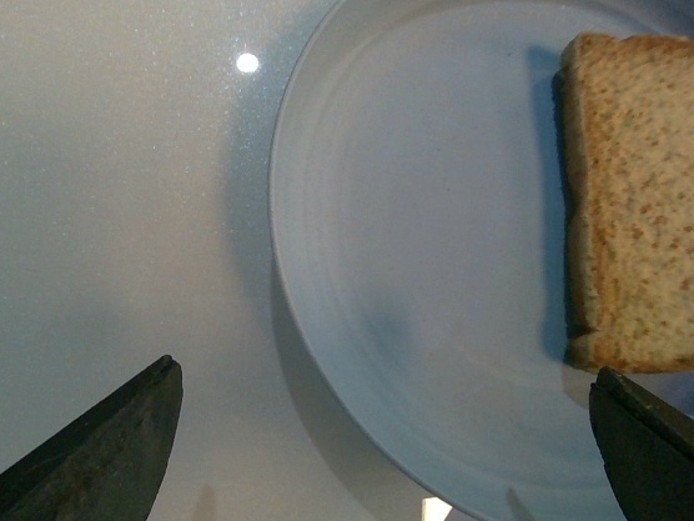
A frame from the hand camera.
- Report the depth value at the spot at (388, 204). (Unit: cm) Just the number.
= 17.1
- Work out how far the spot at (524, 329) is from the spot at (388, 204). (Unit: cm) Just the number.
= 6.3
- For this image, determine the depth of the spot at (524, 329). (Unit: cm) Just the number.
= 16.9
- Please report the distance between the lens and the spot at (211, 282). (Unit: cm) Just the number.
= 16.4
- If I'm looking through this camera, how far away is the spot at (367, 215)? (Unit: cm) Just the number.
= 16.9
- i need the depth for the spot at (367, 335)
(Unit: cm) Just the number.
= 16.1
